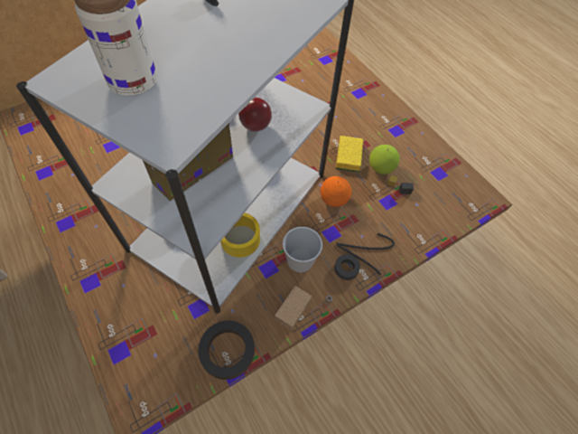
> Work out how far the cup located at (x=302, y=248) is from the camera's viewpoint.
989 millimeters
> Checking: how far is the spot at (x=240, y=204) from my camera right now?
761 millimeters
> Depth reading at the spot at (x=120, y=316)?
898 millimeters
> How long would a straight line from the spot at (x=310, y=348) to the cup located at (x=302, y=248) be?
780 millimeters
